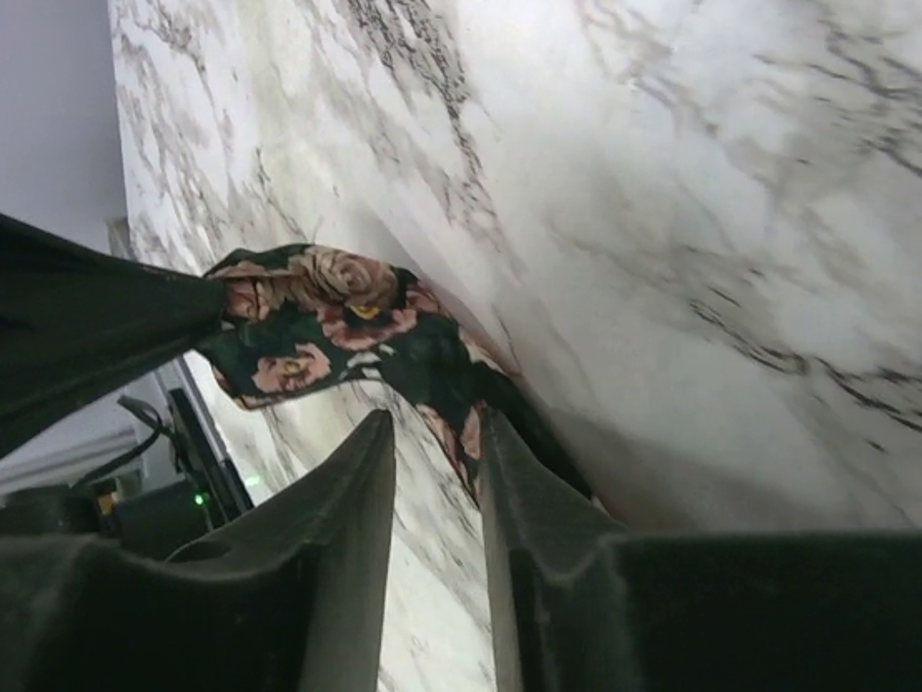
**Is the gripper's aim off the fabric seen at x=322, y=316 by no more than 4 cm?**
yes

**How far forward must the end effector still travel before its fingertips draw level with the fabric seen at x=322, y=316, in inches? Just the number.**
1.1

